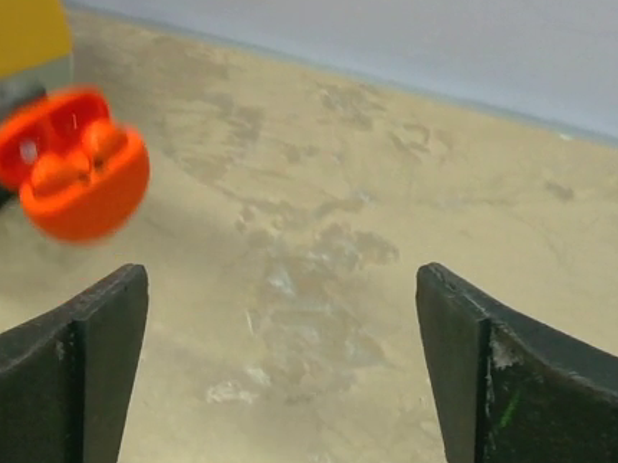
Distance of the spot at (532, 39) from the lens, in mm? about 487 millimetres
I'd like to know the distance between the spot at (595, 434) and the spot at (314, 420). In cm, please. about 29.6 centimetres
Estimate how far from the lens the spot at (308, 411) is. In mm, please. about 350 millimetres
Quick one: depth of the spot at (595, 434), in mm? about 66 millimetres
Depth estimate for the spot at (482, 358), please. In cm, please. about 10.3 centimetres
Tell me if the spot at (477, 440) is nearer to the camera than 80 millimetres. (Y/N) N
